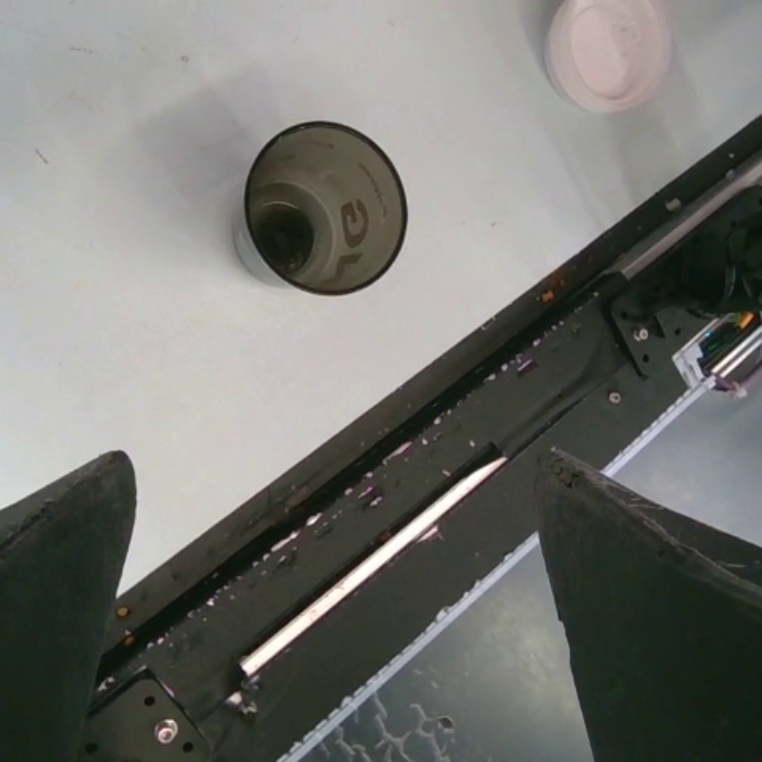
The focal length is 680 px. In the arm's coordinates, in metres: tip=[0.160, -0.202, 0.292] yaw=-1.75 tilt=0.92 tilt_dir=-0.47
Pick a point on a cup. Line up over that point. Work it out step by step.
Cup: at (319, 230)
Spot straight below the gripper: (169, 408)
Offset right in the image ≈ 0.093 m
Offset up in the image ≈ 0.112 m
Image right, in the arm's axes = (cos(yaw), sin(yaw)) = (cos(-1.75), sin(-1.75)) = (-0.178, -0.984)
Image up, in the arm's axes = (-sin(yaw), cos(yaw)) = (0.984, -0.178)
Move = offset right * image right + offset up * image up = 0.093 * (-0.178, -0.984) + 0.112 * (0.984, -0.178) = (0.094, -0.111) m
Goal = tip + move = (0.160, -0.202) + (0.094, -0.111) = (0.254, -0.313) m
Distance to move = sqrt(0.094^2 + (-0.111)^2) = 0.145 m
Lined up already (within 0.02 m)? 0.145 >= 0.02, so no
